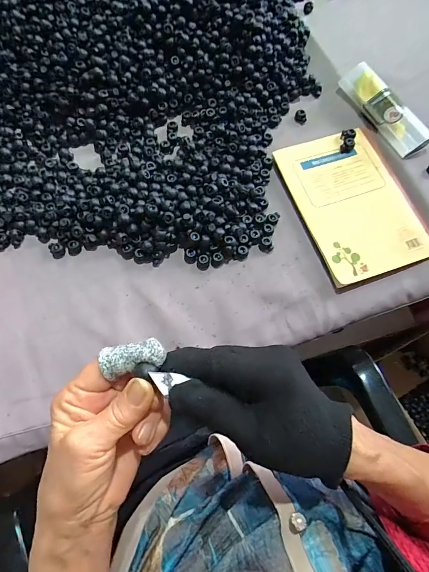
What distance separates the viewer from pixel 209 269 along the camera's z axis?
1.411ft

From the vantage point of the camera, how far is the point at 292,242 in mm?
449

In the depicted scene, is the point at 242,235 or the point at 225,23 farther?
the point at 225,23

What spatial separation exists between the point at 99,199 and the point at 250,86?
27.7 centimetres

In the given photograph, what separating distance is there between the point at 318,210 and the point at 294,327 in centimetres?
16.0

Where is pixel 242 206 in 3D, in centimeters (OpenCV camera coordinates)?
(3.5, -10.2, 44.7)

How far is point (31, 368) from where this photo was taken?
380mm

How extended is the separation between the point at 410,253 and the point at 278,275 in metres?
0.165

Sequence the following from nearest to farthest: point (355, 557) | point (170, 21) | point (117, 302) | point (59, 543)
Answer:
1. point (59, 543)
2. point (355, 557)
3. point (117, 302)
4. point (170, 21)

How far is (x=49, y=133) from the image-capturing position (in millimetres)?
476

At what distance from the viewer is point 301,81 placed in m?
0.528

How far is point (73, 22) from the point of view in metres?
0.477

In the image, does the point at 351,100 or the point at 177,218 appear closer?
the point at 177,218

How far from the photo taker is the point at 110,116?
47.7 centimetres

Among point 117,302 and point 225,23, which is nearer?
point 117,302

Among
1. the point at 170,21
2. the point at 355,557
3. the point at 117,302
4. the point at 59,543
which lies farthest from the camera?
the point at 170,21

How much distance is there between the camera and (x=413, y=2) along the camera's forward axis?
59.5 cm

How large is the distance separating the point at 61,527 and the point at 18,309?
0.261 metres

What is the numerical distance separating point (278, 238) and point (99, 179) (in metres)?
0.242

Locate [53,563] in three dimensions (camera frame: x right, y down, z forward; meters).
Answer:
(-0.099, 0.171, 0.219)

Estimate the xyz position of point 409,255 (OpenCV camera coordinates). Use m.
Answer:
(0.239, -0.037, 0.433)

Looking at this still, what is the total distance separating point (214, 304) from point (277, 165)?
0.706 ft

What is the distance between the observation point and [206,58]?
492mm
